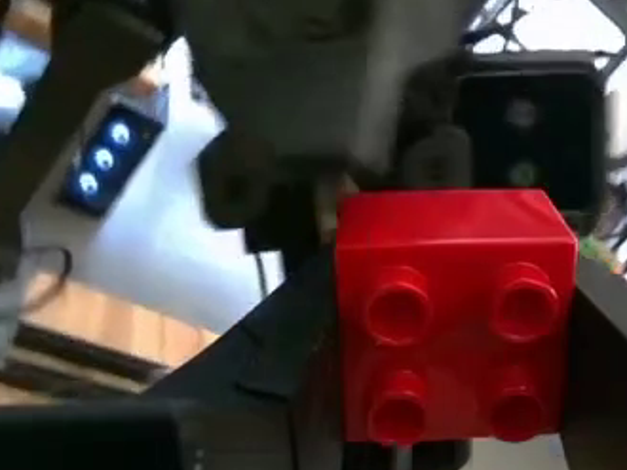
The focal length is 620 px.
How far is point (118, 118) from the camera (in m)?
2.28
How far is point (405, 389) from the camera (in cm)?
8.6
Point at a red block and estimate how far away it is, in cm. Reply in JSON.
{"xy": [458, 257], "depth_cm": 8.5}
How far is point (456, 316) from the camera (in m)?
0.09
